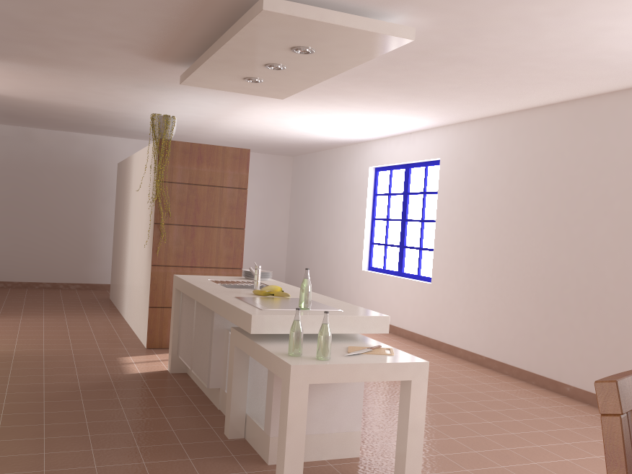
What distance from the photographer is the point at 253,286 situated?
4.94 m

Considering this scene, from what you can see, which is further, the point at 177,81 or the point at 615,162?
the point at 177,81

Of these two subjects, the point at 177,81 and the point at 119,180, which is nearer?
the point at 177,81

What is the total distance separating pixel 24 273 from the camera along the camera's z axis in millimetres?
9934

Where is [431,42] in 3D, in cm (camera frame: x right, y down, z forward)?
(74, -124, 410)

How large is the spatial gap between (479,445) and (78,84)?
488 centimetres

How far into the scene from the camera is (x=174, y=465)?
3.28 meters

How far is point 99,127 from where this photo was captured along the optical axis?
9299 mm

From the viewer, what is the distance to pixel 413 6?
347 cm

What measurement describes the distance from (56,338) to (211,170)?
7.39ft

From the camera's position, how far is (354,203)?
9212mm

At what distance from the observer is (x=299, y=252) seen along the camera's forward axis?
36.3ft

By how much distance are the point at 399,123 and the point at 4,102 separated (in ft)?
15.3

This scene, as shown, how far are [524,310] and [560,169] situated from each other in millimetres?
1318

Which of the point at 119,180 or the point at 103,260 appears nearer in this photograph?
the point at 119,180

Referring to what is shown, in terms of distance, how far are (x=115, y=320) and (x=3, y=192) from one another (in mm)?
3689

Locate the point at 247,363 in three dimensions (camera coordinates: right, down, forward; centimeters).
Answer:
(-40, 74, 375)

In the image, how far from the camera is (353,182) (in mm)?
9295

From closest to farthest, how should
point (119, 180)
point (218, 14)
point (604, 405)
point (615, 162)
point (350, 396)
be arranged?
point (604, 405) → point (350, 396) → point (218, 14) → point (615, 162) → point (119, 180)

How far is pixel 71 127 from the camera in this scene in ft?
31.2

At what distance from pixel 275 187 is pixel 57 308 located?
15.1ft

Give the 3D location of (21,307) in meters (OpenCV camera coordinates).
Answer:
(-3.71, 0.89, 8.02)

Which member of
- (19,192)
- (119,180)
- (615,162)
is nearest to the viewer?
(615,162)
